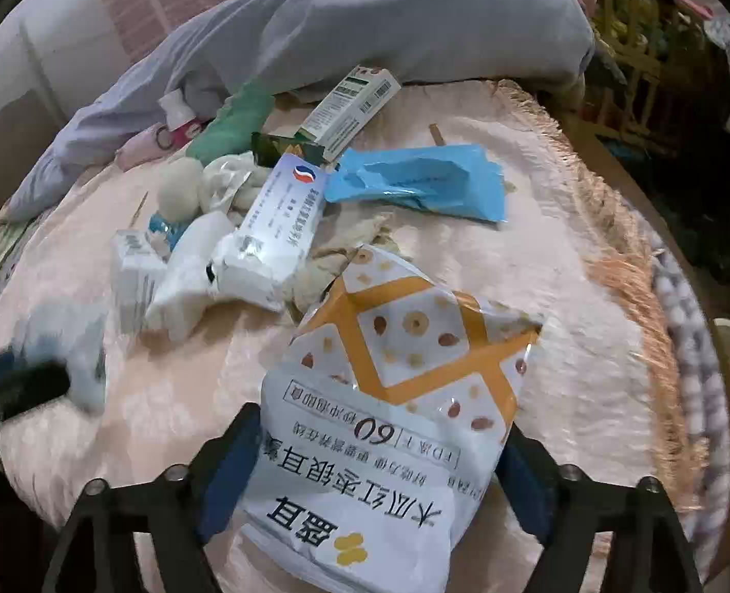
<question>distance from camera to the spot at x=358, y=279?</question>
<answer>4.0 inches.</answer>
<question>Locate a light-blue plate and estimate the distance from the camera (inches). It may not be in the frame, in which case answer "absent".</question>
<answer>absent</answer>
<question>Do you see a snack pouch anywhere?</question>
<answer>Yes.</answer>
